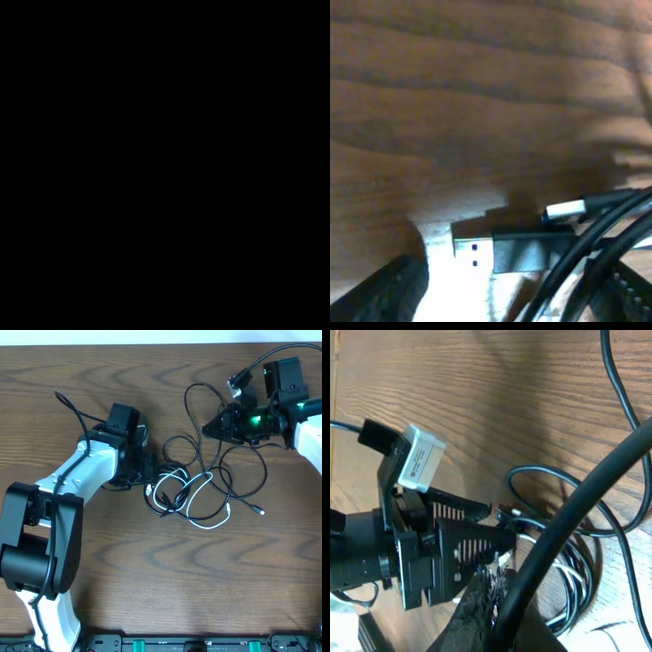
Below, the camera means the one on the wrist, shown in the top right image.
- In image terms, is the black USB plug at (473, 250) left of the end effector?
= yes
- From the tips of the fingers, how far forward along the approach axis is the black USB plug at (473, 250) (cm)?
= 0.5
